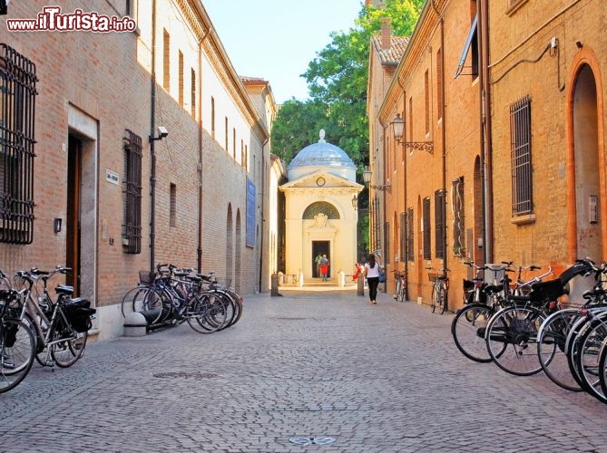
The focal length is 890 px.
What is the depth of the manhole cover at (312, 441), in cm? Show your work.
Edge pixels: (289, 441), (335, 441)
Physical span ≈ 30.2 cm
Span in pixels = 335 - 289 = 46 px
Distance from the camera = focal length × physical span / span in pixels = 890 × 30.2 / 46 = 584.3 cm
